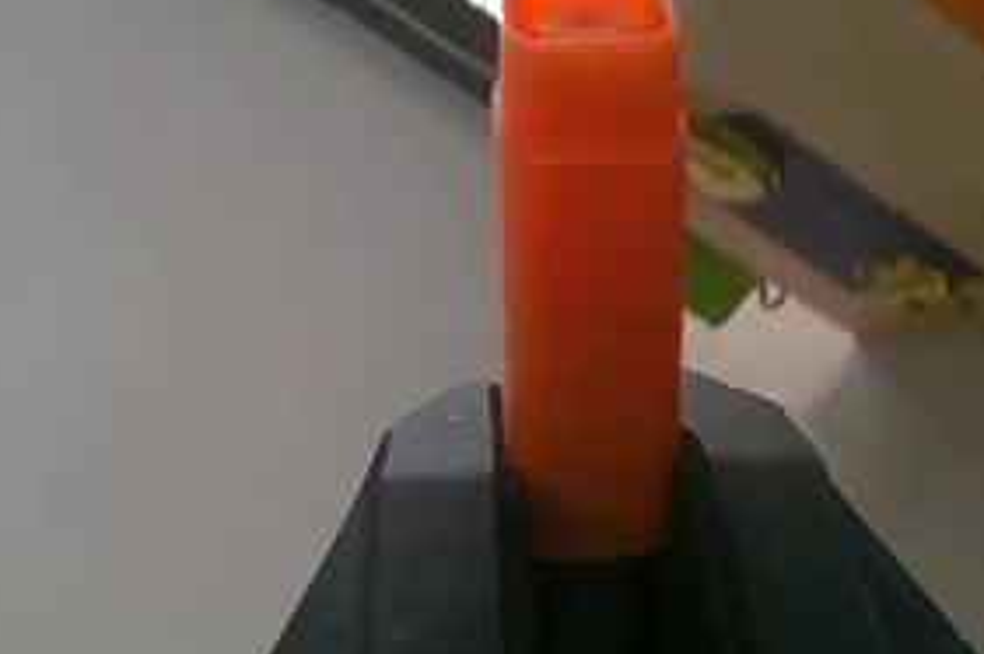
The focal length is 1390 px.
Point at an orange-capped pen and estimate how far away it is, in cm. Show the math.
Pixel: (593, 145)
Edges: (506, 271), (681, 271)
Span in pixels = 681 - 506 = 175 px
Real span ~ 1.0 cm
Distance from the camera = focal length * real span / span in pixels = 1390 * 1.0 / 175 = 7.9 cm
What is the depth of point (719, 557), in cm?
7.6
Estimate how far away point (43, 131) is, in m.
0.543
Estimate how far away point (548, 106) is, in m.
0.080
